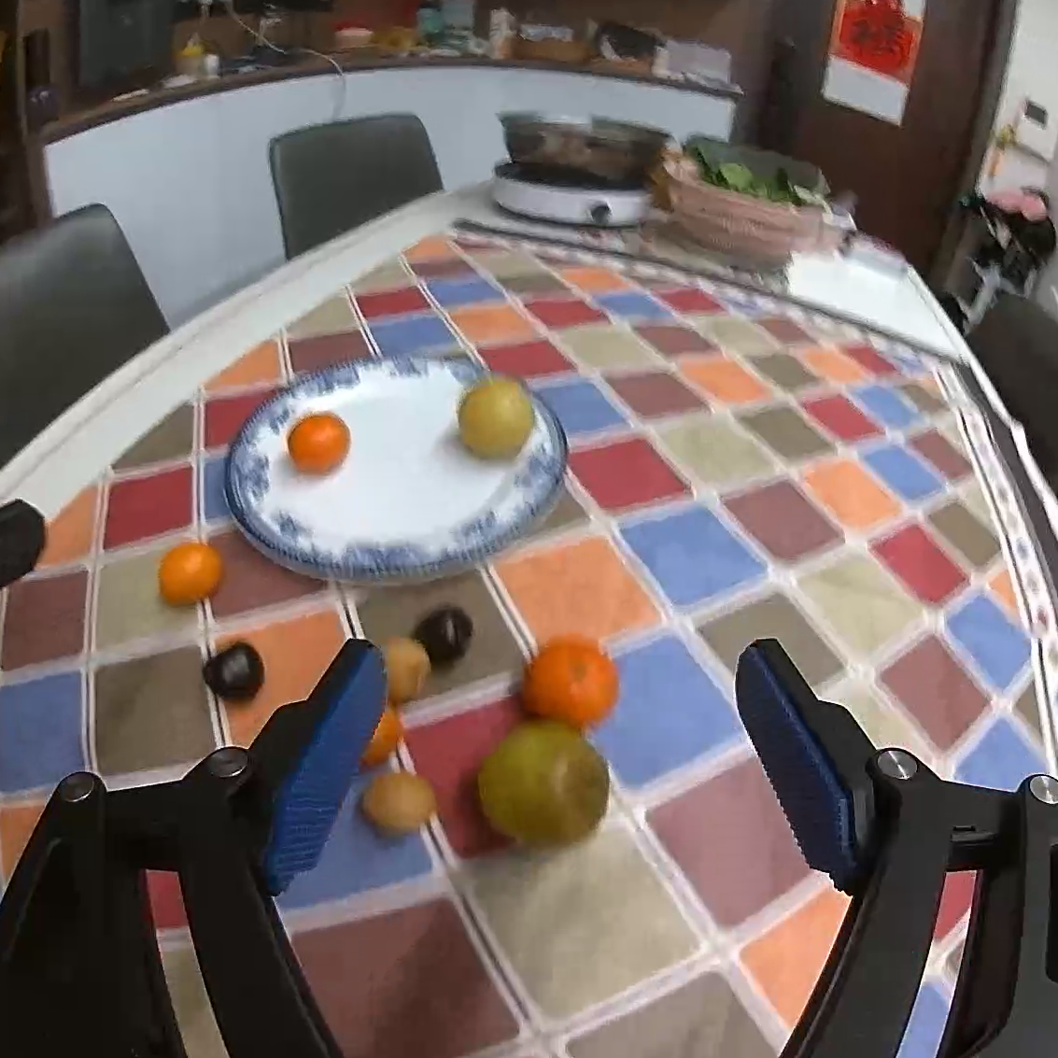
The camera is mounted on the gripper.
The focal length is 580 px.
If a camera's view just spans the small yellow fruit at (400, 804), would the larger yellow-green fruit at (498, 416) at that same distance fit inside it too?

no

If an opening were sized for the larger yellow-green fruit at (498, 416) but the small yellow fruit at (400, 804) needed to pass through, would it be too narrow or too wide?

too wide

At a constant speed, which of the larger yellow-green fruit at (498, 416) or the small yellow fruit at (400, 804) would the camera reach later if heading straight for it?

the larger yellow-green fruit

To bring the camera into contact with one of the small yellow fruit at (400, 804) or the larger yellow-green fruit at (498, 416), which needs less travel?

the small yellow fruit

